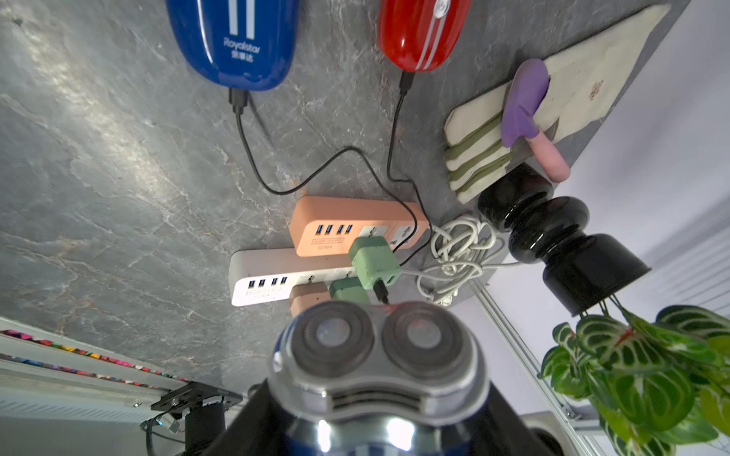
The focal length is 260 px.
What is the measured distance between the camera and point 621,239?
459mm

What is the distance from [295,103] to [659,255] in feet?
1.949

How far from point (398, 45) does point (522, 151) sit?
251 mm

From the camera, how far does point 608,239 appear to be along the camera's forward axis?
291 millimetres

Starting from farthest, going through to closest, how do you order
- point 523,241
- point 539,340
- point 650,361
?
point 539,340
point 523,241
point 650,361

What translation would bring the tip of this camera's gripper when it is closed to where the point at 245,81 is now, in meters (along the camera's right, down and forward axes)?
(-0.063, -0.119, 0.035)

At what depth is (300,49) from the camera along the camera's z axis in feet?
0.517

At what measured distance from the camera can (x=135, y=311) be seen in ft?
0.828

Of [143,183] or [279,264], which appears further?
[279,264]

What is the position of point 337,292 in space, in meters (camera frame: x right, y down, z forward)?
(-0.037, 0.075, 0.302)

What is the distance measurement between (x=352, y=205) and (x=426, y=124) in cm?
10.1

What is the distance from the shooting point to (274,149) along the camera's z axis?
0.196m

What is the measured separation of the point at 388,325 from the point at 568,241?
1.086 ft

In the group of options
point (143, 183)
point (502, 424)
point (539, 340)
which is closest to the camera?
point (502, 424)

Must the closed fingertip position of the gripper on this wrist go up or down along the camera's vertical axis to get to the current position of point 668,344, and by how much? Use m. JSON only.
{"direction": "down", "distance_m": 0.036}

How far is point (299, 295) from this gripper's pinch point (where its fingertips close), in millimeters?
202

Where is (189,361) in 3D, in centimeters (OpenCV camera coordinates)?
(-25.7, 18.4, 36.7)

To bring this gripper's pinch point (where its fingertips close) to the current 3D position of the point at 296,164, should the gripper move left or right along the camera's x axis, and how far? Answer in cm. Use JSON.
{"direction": "left", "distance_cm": 6.0}

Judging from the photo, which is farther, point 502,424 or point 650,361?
point 650,361

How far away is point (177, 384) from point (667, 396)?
1.904ft

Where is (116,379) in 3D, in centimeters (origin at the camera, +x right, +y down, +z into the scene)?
(-32.3, 18.5, 32.8)

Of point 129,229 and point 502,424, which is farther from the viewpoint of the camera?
point 129,229

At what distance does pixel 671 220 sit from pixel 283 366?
58.7 cm

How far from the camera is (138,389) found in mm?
367

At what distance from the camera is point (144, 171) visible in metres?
0.168

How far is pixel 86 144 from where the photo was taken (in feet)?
0.479

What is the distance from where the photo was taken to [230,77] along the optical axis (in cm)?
12.7
